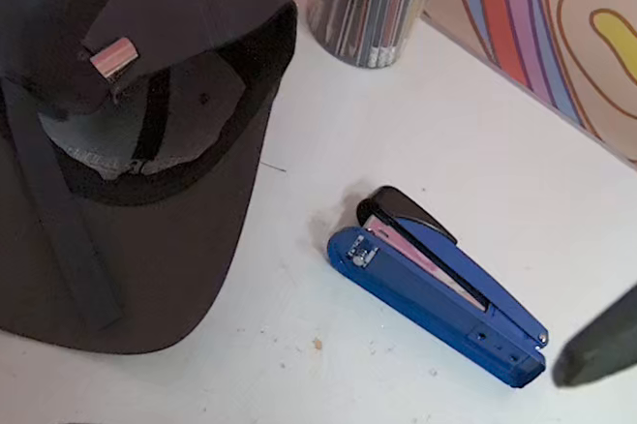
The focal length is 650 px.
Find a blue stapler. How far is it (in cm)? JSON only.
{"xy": [401, 258], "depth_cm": 40.6}
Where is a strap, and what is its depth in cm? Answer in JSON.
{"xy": [78, 263], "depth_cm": 33.9}
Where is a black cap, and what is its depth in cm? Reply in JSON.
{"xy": [15, 134], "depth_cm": 33.7}
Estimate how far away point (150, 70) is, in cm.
31.7
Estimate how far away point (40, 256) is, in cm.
33.9
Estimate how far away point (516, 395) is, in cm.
42.6
